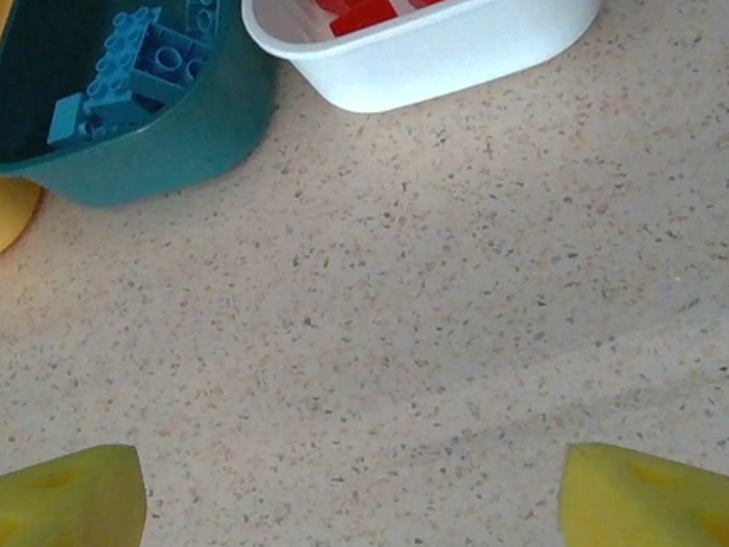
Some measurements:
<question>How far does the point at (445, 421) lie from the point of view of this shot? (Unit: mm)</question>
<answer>249</answer>
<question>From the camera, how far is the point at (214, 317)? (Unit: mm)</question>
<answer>311</answer>
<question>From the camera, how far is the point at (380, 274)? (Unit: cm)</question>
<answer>28.5</answer>
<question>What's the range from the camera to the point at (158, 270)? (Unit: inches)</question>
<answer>13.3</answer>
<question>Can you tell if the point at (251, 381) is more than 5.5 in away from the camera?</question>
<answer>yes</answer>
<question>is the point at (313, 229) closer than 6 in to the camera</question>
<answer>no</answer>
